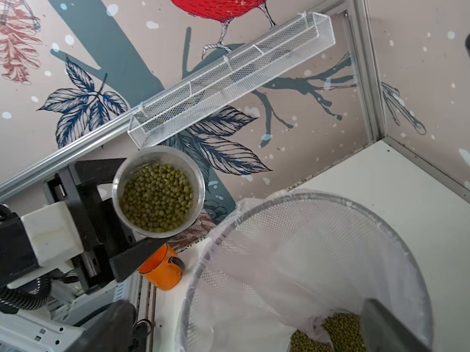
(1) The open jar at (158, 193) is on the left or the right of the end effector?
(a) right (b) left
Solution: (b) left
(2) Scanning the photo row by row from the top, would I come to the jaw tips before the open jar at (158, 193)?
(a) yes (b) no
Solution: (b) no
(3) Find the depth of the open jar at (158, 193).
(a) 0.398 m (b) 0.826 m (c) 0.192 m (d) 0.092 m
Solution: (c) 0.192 m
